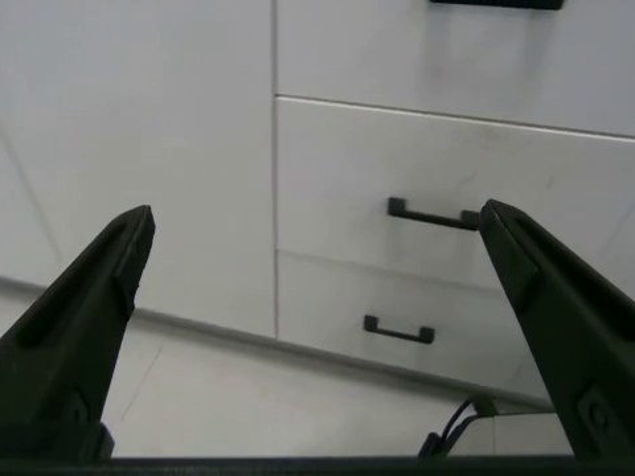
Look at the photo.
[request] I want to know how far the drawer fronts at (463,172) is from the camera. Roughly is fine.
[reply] 45cm.
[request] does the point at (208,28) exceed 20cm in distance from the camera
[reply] Yes.
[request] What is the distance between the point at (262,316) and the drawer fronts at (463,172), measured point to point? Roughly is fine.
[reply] 35cm.
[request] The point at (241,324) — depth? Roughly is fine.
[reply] 66cm.
